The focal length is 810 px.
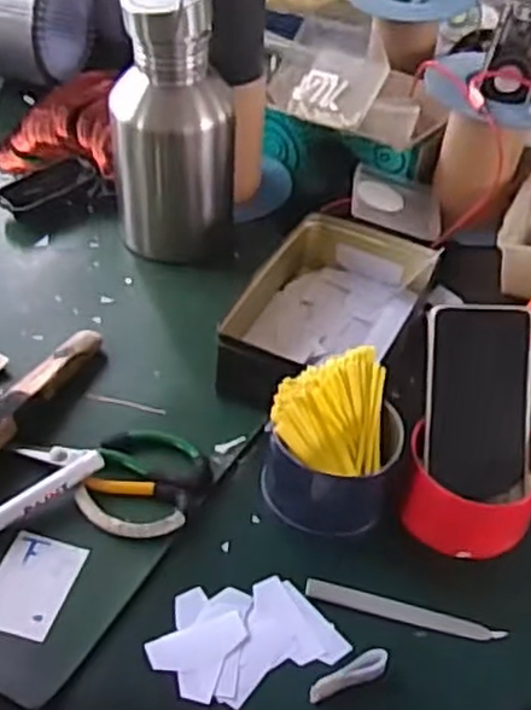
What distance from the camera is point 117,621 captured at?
54.9cm

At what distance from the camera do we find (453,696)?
0.521 m

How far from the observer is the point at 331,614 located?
0.568 m

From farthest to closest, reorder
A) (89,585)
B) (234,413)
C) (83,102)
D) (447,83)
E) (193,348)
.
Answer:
(83,102) > (447,83) > (193,348) > (234,413) > (89,585)

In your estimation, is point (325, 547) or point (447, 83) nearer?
point (325, 547)

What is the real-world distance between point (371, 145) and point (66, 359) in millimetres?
436

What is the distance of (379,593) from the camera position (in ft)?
1.932

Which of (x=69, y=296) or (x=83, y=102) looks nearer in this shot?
(x=69, y=296)

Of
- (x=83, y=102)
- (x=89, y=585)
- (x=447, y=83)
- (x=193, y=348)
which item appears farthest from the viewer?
(x=83, y=102)

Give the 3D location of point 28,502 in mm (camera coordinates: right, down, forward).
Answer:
(-182, 113, 604)

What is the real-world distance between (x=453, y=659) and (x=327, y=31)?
0.725m

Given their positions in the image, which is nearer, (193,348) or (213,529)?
(213,529)

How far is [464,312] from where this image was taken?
623mm

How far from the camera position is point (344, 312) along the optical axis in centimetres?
79.6

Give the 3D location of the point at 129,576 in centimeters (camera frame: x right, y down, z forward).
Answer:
(-9.9, 16.2, 57.4)

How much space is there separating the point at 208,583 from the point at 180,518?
0.057 metres

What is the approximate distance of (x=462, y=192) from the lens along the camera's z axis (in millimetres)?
908

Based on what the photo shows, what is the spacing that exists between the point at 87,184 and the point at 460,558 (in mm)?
599

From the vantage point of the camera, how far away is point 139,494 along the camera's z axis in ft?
2.069

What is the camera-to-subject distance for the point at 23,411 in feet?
2.195

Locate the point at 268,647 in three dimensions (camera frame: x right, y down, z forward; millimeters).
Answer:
(3, 203, 544)

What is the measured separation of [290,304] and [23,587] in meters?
0.385

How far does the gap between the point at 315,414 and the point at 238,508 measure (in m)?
0.098
